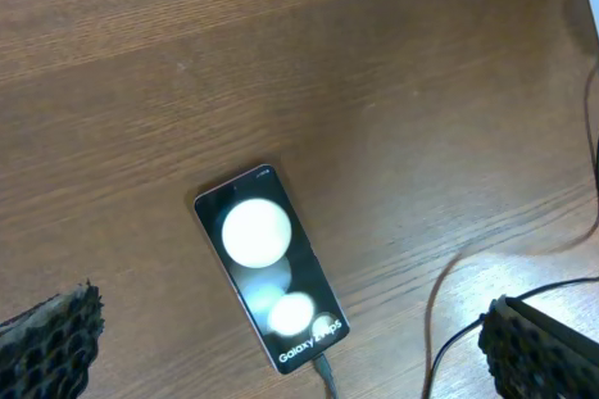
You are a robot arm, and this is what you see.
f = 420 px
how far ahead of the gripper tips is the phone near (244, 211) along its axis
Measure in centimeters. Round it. 21 cm
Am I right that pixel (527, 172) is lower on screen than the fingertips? no
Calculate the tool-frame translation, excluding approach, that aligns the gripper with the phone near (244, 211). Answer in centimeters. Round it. 4 cm to the left / 10 cm down
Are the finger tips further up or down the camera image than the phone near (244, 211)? down
